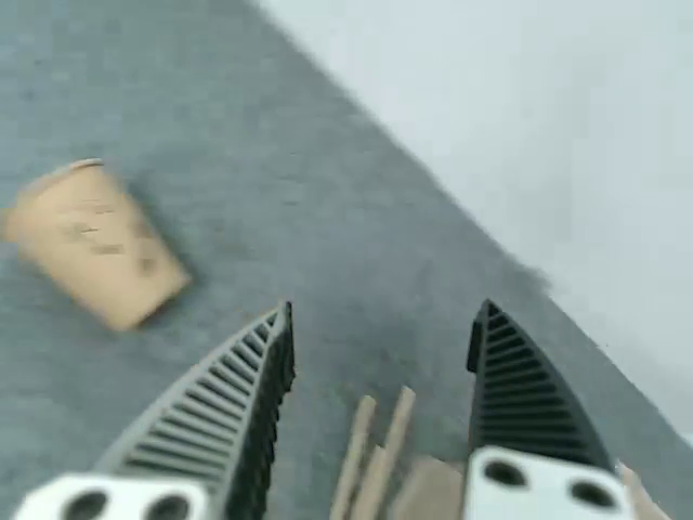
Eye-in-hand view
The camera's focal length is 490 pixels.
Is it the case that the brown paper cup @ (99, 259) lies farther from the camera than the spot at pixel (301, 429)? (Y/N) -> N
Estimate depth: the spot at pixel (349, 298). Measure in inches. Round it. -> around 16 inches
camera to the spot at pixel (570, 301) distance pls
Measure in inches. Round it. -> around 18 inches
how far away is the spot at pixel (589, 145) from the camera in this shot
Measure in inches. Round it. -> around 14 inches
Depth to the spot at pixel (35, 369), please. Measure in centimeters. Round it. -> around 29 centimeters
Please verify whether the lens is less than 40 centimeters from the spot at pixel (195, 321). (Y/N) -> Y
